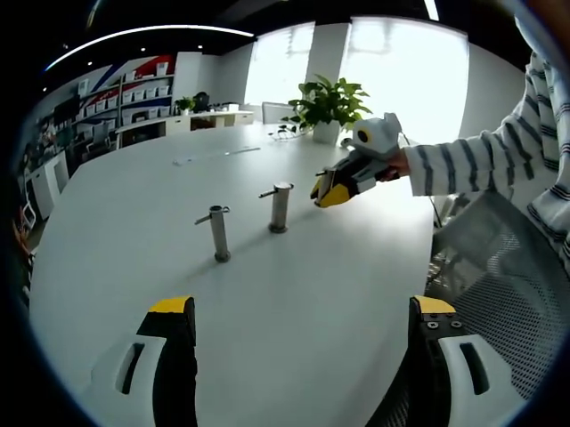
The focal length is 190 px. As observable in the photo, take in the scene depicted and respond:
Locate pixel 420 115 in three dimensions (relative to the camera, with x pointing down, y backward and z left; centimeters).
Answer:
(-126.9, -173.2, -149.7)

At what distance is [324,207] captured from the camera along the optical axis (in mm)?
300

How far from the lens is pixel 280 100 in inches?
119.31

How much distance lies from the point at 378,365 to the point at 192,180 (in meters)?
0.42

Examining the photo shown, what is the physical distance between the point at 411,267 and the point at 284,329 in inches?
7.63

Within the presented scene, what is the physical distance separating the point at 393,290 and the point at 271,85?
3.94 metres

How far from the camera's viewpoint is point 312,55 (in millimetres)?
2182

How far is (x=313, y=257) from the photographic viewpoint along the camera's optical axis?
22.3 centimetres

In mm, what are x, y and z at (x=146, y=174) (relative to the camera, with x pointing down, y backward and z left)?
(-107, -347, 378)

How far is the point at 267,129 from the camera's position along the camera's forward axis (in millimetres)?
1039

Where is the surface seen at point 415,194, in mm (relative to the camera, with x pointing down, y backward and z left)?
(-43, -302, -214)

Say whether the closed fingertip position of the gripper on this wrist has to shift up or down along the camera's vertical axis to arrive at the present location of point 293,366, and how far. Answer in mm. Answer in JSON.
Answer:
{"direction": "down", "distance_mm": 58}

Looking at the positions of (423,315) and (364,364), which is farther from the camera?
(364,364)

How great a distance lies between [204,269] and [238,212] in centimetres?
11.8

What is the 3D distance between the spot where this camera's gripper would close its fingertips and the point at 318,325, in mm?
53

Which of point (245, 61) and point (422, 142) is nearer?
point (422, 142)

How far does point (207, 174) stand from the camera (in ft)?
1.24

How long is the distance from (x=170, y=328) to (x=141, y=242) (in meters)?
0.19

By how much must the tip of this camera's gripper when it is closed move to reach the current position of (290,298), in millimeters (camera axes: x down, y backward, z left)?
(19, -55, 12)

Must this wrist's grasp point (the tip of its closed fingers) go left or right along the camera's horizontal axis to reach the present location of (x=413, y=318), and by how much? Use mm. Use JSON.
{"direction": "right", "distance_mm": 61}

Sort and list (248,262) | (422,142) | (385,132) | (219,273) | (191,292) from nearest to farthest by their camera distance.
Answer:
1. (191,292)
2. (219,273)
3. (248,262)
4. (385,132)
5. (422,142)

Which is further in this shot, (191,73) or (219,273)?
(191,73)

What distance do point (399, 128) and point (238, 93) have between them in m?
4.61

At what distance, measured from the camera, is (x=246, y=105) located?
3.58 m

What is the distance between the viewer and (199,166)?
0.41m

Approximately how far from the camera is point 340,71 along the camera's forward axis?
2.06 meters

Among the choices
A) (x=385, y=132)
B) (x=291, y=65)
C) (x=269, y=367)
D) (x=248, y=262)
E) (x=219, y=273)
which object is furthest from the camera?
(x=291, y=65)
